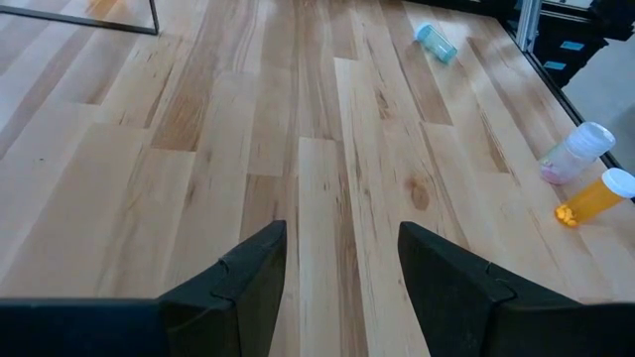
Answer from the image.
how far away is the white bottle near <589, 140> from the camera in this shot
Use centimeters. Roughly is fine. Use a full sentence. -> The estimated depth of the white bottle near <589, 140> from the camera is 29cm.
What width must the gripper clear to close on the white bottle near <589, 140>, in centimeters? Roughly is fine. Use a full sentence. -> The estimated width of the white bottle near <589, 140> is 3cm.
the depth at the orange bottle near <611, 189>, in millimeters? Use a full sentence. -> The orange bottle near <611, 189> sits 260mm from the camera.
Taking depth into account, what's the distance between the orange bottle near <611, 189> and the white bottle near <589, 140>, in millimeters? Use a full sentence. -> As the crow flies, the orange bottle near <611, 189> to the white bottle near <589, 140> is 57mm.
